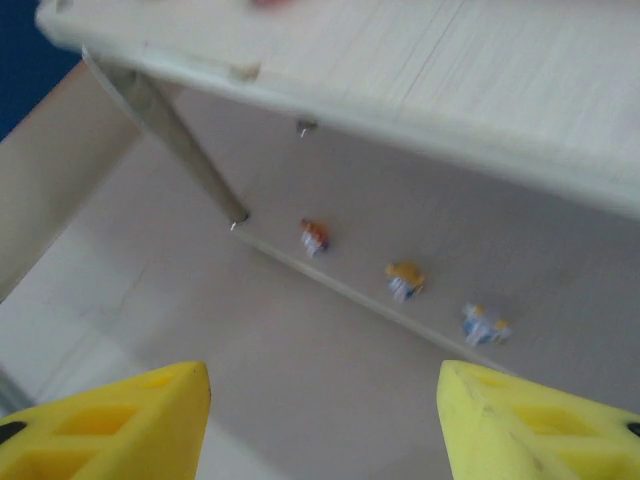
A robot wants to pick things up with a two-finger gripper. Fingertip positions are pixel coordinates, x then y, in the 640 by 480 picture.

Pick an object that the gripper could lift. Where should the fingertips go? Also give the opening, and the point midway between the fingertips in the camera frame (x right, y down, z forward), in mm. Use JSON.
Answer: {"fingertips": [[316, 218], [322, 265]], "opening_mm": 60, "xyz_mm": [1, 1, 437]}

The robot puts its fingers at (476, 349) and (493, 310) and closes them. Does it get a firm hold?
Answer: Yes

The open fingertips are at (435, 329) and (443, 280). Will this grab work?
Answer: No

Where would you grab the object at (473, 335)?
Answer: [[479, 303], [487, 351]]

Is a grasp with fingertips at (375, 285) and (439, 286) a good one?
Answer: Yes

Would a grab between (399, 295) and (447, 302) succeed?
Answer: No

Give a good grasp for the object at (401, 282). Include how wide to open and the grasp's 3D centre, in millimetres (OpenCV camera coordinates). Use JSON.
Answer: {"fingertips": [[405, 310], [407, 258]], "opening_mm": 55, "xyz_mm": [89, 44, 396]}

